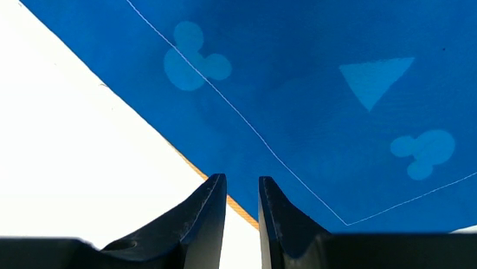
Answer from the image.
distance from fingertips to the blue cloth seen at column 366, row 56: 8.7 centimetres.
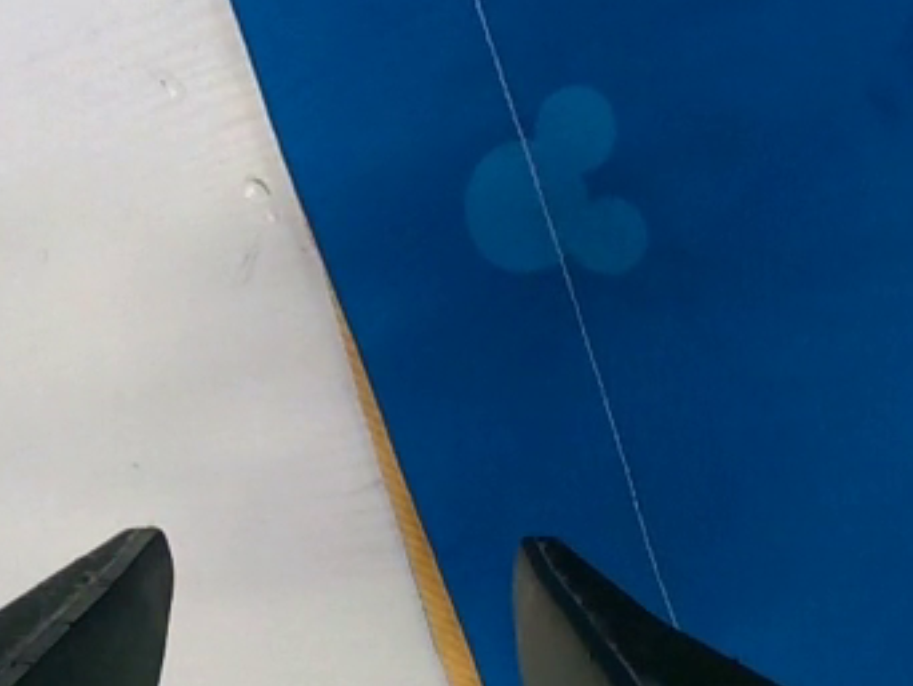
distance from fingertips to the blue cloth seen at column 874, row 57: 12.3 centimetres.
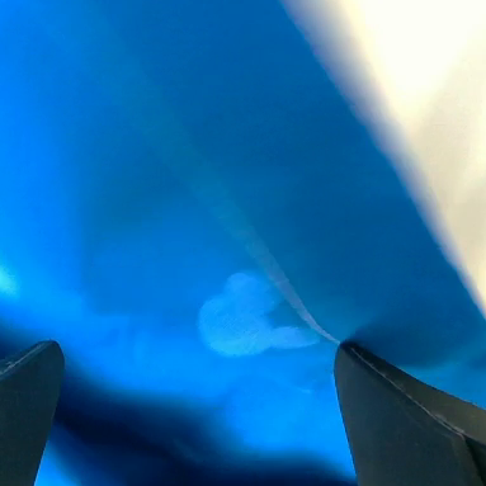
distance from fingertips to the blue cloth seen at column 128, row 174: 5.7 centimetres.
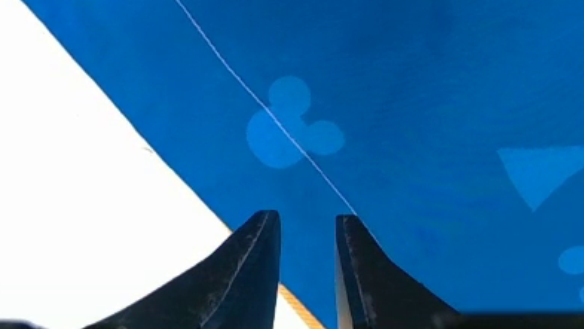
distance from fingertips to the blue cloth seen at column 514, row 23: 9.5 centimetres.
